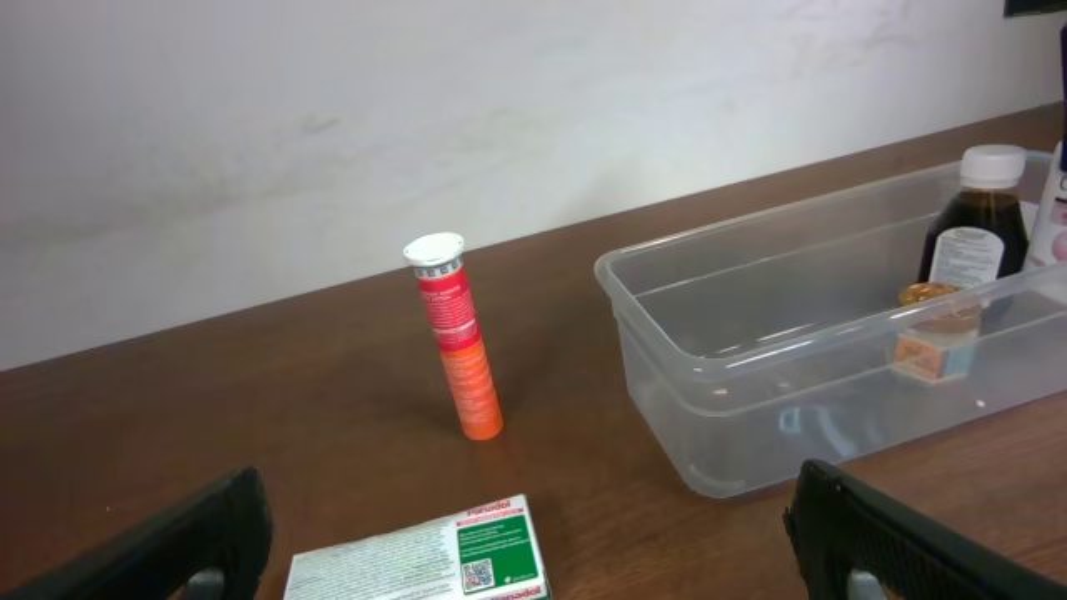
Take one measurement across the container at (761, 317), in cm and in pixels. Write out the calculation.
True span ≈ 15.9 cm
Edge pixels: (811, 200), (881, 447)
Apparent span = sqrt((881 - 811)^2 + (447 - 200)^2) = 257 px
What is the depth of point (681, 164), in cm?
65.8
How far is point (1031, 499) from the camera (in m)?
0.259
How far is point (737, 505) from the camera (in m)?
0.283
